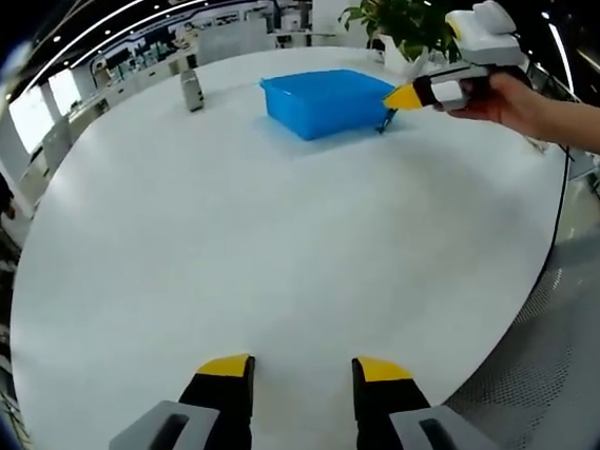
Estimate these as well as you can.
Which is the far one, point x=128, y=298 or the container seen at x=324, y=99? container seen at x=324, y=99
Which is the far one, point x=197, y=179 or point x=328, y=273? point x=197, y=179
Which is the far one, point x=283, y=94 or point x=418, y=86? point x=283, y=94
Which is the far one, point x=345, y=123 or point x=486, y=246? point x=345, y=123
If you measured straight from point x=128, y=298 to the container seen at x=324, y=99 with a ruler, what would you get? Answer in cm. Leave out the unit. 26.7
